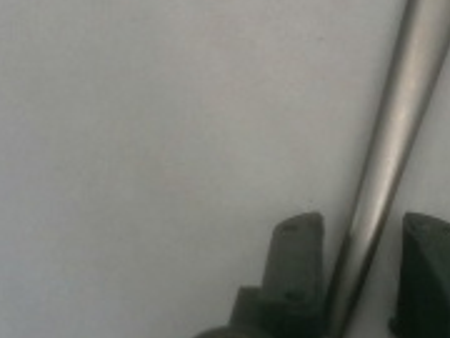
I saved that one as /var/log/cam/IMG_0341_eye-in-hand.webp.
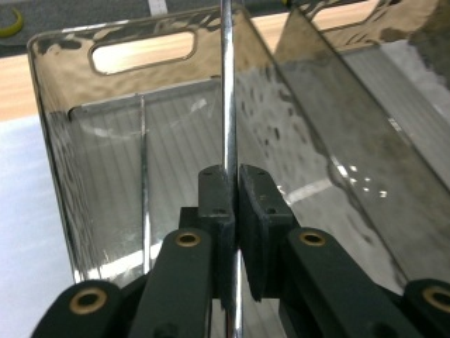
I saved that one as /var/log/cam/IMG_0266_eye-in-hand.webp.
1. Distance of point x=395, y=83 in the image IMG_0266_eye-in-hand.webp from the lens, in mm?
340
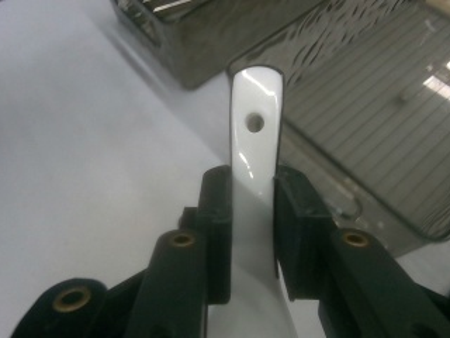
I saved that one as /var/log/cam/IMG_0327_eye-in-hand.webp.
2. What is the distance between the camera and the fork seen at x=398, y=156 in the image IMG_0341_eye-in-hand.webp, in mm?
109
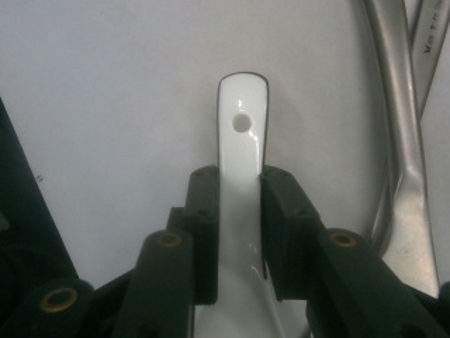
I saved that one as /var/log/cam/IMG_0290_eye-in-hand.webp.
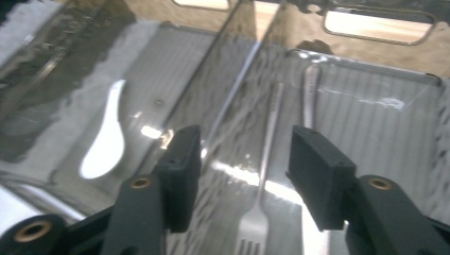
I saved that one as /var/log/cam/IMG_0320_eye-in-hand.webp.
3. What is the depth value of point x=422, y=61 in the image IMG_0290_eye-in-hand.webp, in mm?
126
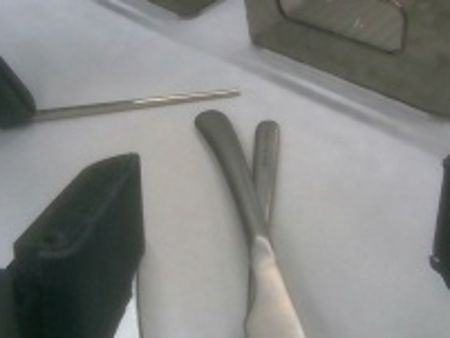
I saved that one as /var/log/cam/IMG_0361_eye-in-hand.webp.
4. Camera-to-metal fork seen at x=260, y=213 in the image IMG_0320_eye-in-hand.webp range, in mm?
195
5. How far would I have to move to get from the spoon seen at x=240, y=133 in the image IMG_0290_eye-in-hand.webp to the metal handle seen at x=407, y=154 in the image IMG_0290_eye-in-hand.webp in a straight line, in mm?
70
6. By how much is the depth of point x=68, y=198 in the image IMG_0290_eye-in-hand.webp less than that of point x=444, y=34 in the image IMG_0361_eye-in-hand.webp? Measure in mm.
97
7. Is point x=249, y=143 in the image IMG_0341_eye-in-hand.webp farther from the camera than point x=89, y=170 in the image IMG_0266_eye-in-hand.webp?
no
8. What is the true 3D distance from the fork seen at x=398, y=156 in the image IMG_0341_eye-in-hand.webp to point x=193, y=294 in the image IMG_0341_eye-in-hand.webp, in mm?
51
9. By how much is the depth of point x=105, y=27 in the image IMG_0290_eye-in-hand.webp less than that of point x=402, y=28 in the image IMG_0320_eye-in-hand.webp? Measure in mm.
59
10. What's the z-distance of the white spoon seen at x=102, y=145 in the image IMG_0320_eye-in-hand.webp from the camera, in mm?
238
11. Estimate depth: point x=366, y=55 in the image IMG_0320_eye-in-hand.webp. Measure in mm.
233
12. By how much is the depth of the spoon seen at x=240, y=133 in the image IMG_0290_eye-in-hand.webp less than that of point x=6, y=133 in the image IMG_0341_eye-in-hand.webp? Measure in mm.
41
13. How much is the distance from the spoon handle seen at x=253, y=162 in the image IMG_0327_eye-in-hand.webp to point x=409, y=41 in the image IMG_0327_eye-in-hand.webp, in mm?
296
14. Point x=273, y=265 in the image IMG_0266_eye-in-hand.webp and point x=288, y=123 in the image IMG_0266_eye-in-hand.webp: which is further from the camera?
point x=288, y=123 in the image IMG_0266_eye-in-hand.webp
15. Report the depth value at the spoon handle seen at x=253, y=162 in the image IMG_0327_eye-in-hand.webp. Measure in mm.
83
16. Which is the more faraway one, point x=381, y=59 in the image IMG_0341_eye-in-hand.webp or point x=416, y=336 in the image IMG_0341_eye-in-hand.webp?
point x=381, y=59 in the image IMG_0341_eye-in-hand.webp
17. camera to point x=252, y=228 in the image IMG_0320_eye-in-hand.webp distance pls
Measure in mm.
190
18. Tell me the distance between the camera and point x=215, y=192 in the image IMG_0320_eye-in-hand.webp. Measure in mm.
186
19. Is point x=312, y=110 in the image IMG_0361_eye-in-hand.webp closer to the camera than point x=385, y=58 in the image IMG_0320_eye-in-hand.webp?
no
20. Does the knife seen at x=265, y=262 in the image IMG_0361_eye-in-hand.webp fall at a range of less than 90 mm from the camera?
no
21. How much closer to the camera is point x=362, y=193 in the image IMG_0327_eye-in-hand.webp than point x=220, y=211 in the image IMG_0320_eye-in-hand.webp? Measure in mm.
46
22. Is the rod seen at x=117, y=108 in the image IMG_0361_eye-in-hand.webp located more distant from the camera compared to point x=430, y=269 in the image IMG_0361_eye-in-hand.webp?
yes
